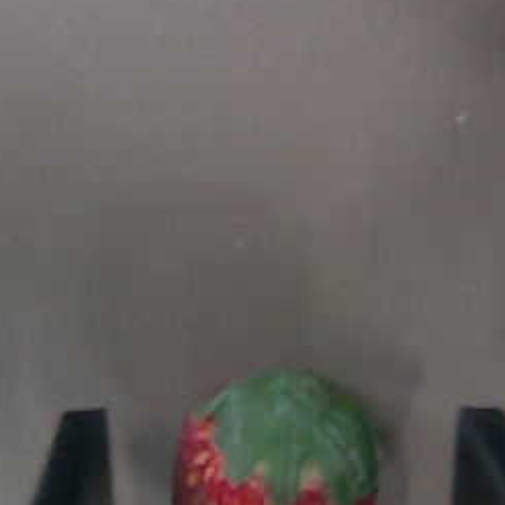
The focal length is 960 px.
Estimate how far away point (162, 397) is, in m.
0.162
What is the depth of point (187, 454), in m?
0.146
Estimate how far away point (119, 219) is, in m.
0.148
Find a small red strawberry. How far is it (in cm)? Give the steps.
Pixel: (272, 485)
Edges: (174, 480), (377, 480)
Span in pixels = 377 - 174 = 203 px
Real span ≈ 3.0 cm
Distance from the camera = focal length · real span / span in pixels = 960 · 3.0 / 203 = 14.2 cm
